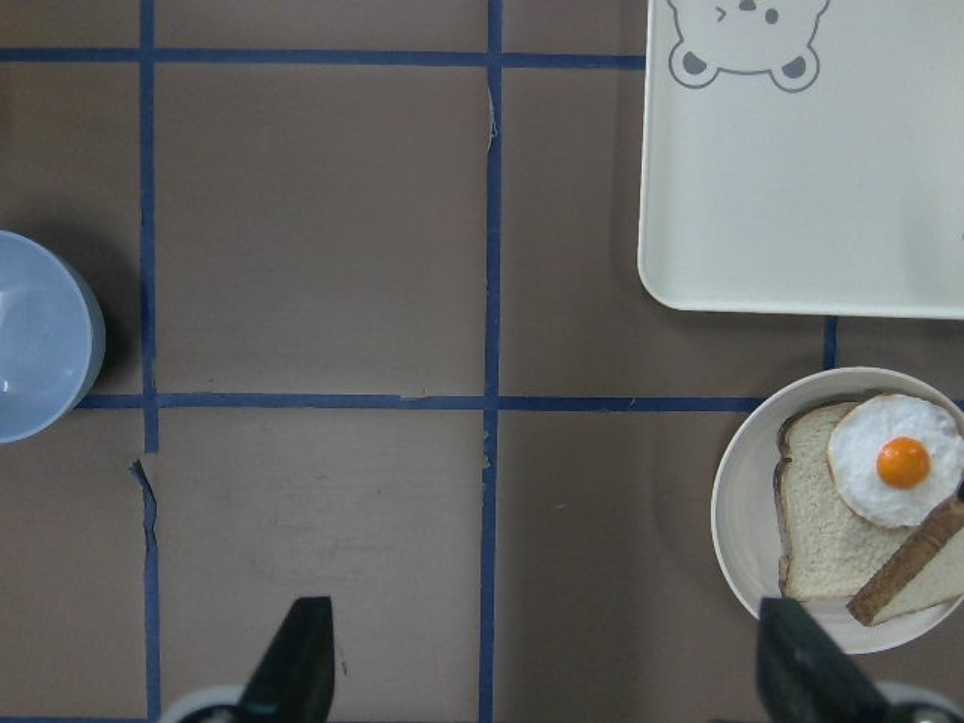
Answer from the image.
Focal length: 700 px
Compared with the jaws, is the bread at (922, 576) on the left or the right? right
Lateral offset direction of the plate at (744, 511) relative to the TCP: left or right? right
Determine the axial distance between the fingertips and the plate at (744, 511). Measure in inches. 12.9 inches
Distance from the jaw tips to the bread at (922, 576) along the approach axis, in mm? 292 millimetres
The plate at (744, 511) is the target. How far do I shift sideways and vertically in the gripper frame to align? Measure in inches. right 6.6 inches / down 3.3 inches
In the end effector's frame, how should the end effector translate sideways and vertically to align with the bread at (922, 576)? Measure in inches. right 10.8 inches / down 4.6 inches
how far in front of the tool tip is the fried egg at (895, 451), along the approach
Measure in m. 0.309 metres
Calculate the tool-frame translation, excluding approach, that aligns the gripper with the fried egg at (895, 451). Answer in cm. right 26.1 centimetres / down 3.6 centimetres
